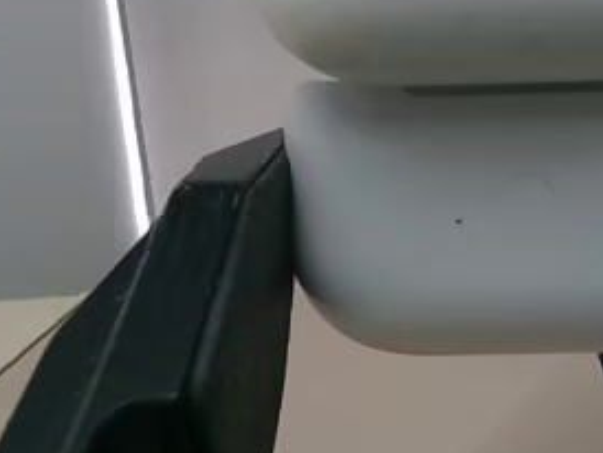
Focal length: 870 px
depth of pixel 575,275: 8cm
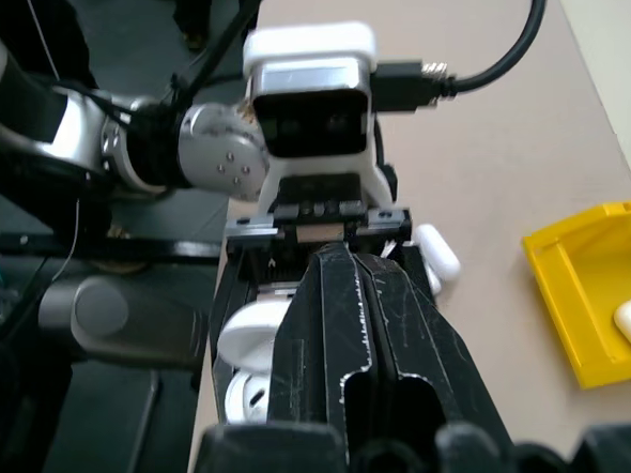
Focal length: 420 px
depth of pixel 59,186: 30cm
